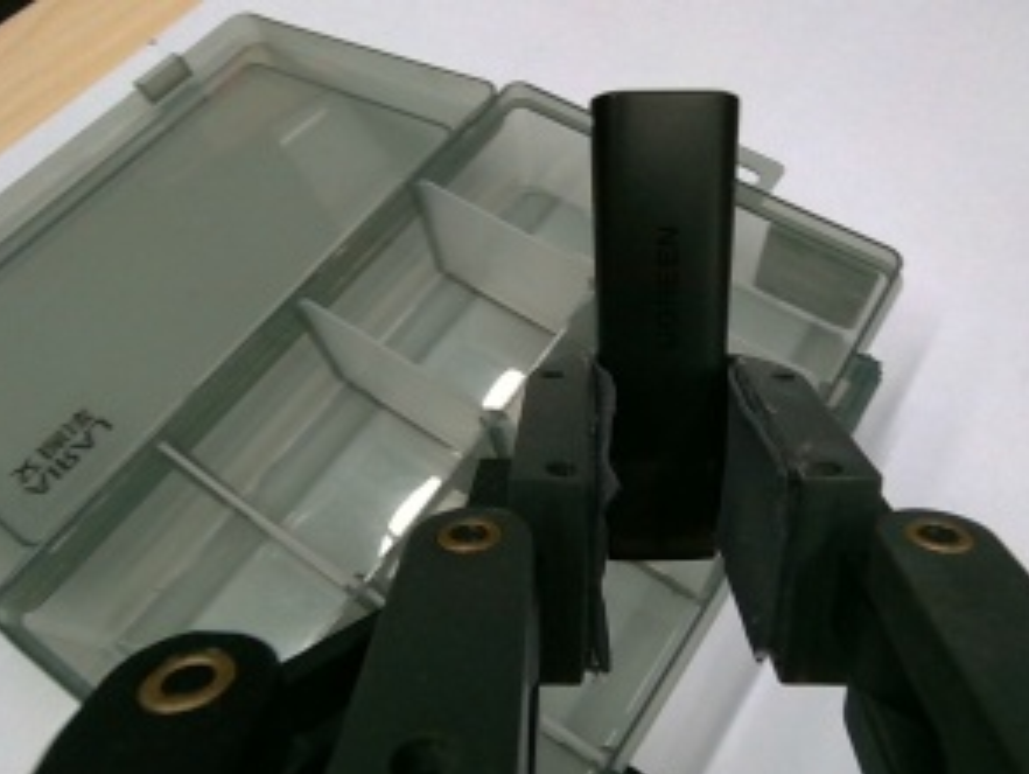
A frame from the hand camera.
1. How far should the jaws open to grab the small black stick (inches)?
0.7 inches
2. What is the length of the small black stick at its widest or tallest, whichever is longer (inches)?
2.5 inches
